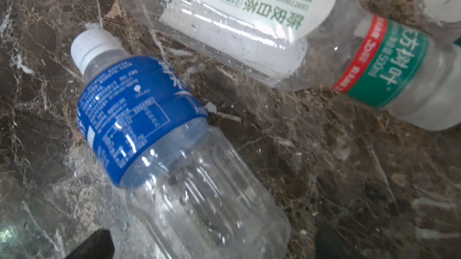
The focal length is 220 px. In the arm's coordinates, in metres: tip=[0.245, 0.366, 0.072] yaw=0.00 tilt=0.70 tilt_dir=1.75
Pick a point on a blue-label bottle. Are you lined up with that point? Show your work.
Blue-label bottle: at (171, 158)
Where the gripper would land if lowered straight down: (211, 239)
Gap right in the image ≈ -0.018 m
Gap up in the image ≈ 0.033 m
Image right, in the arm's axes = (cos(yaw), sin(yaw)) = (cos(0.00), sin(0.00)) = (1.000, 0.000)
Image up, in the arm's axes = (-sin(yaw), cos(yaw)) = (0.000, 1.000)
Move = gap right × image right + gap up × image up = -0.018 × (1.000, 0.000) + 0.033 × (0.000, 1.000) = (-0.018, 0.033) m
New position = tip + move = (0.245, 0.366) + (-0.018, 0.033) = (0.227, 0.399) m
Distance to move = √((-0.018)² + 0.033²) = 0.038 m
Lined up (within 0.02 m)? 0.038 ≥ 0.02, so no
